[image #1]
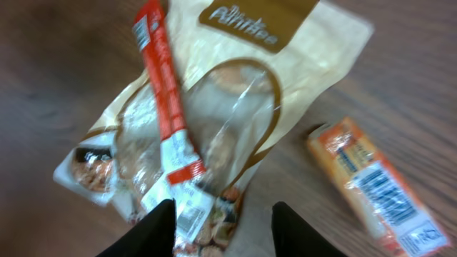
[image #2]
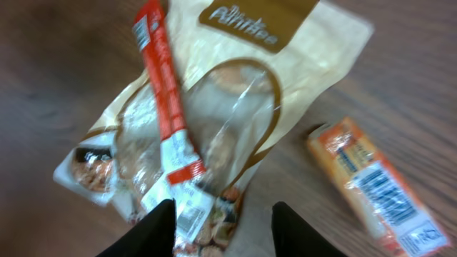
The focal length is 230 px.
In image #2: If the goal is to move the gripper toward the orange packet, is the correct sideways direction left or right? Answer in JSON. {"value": "right"}
